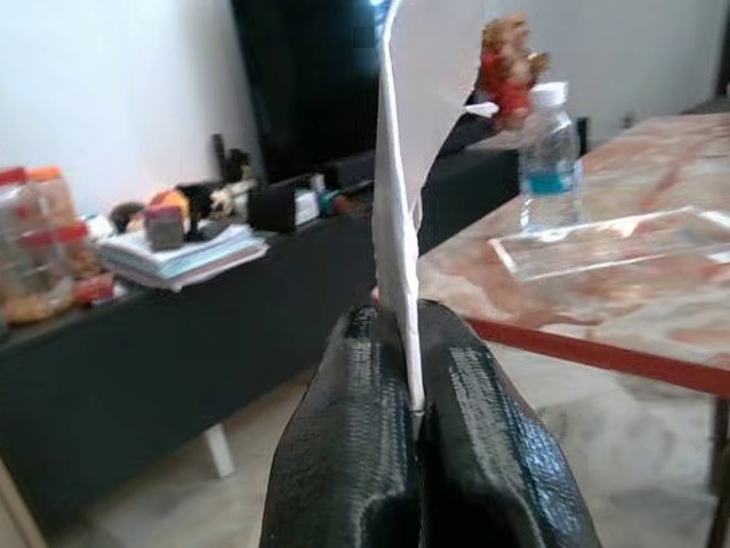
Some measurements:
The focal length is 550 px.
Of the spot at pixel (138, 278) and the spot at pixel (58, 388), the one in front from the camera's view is the spot at pixel (58, 388).
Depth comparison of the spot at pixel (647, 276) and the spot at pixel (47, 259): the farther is the spot at pixel (47, 259).
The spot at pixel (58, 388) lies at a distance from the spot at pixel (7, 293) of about 0.188 meters.
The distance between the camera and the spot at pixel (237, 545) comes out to 1.110 meters.
